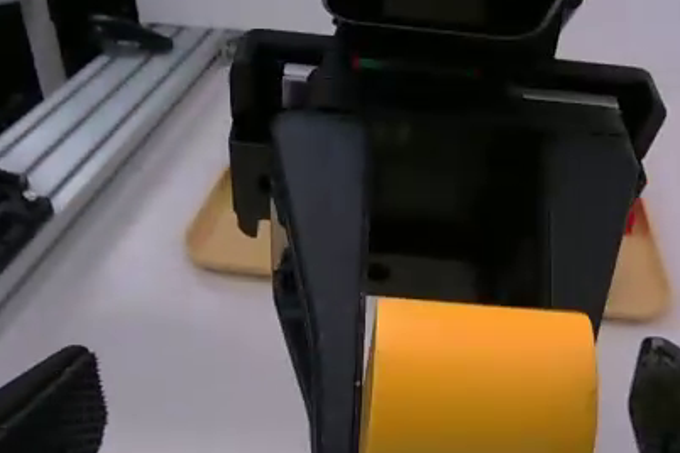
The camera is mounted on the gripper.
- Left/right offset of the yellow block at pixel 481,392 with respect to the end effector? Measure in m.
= 0.016 to the right
